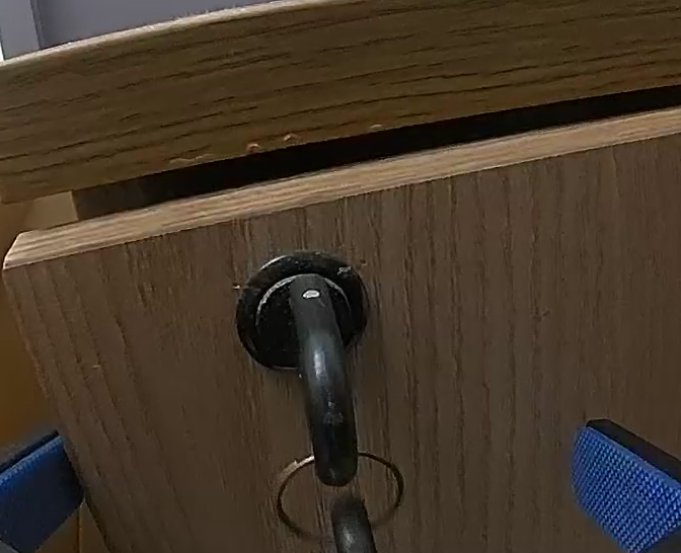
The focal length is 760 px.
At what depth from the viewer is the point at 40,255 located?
11.4cm

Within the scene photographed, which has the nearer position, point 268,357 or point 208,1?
point 268,357

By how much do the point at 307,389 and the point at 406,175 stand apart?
0.040 m

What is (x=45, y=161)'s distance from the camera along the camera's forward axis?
0.407 feet

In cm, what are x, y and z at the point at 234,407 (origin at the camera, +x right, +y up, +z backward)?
(-1.8, -2.3, -12.9)

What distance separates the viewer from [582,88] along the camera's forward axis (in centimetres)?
13.8

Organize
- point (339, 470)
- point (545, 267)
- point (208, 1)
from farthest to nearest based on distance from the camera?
1. point (208, 1)
2. point (545, 267)
3. point (339, 470)

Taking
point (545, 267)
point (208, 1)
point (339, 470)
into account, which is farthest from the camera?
point (208, 1)

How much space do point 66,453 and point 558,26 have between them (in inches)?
4.72

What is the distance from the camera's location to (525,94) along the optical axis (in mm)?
136

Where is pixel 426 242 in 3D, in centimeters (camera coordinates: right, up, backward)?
(1.4, 0.6, -12.6)

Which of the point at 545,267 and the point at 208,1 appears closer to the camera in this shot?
the point at 545,267

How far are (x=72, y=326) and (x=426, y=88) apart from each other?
74 mm

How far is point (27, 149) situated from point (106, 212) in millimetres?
18

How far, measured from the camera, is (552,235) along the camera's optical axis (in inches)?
5.16

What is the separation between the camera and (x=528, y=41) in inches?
5.24

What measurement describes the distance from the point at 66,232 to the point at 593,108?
0.102 meters

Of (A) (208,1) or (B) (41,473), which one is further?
(A) (208,1)

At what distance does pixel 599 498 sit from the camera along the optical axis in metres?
0.126

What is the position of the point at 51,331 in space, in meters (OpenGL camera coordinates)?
(-0.047, -0.009, -0.118)

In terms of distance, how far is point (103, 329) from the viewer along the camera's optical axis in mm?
119

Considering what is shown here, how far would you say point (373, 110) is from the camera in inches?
5.21
